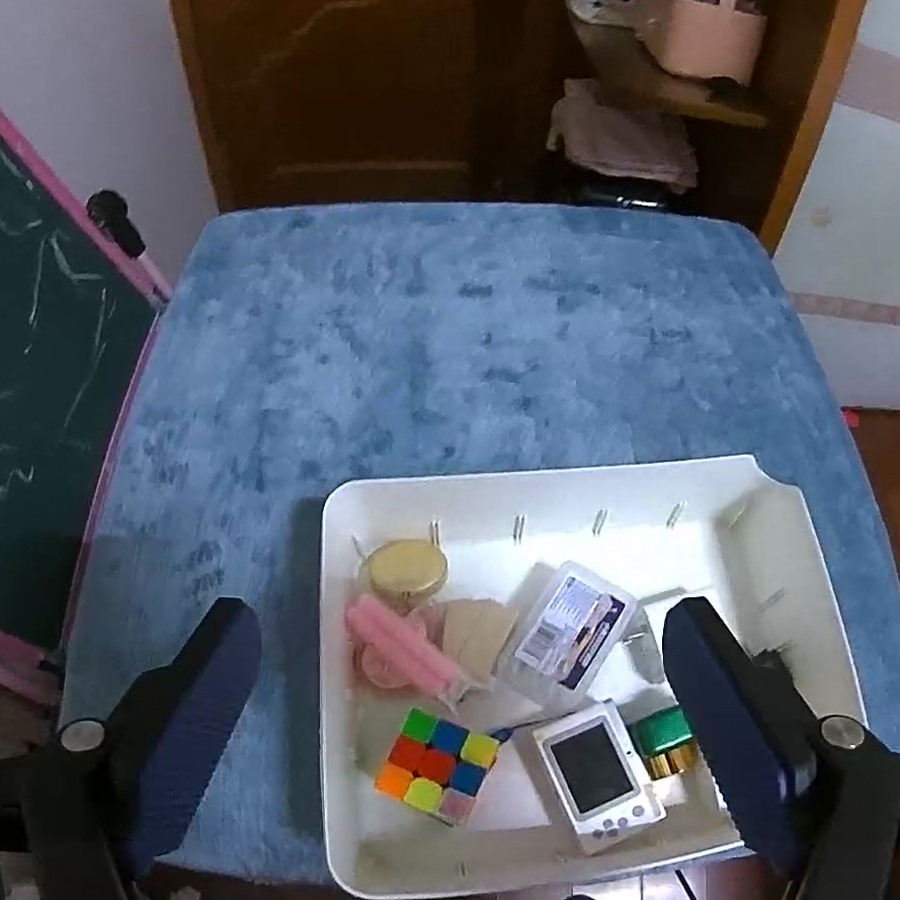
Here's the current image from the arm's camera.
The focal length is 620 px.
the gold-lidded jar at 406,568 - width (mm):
55
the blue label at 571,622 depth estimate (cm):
37.4
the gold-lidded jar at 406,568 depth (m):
0.406
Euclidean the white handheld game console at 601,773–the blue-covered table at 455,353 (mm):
359
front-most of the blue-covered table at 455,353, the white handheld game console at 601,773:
white handheld game console
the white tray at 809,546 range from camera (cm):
35.2
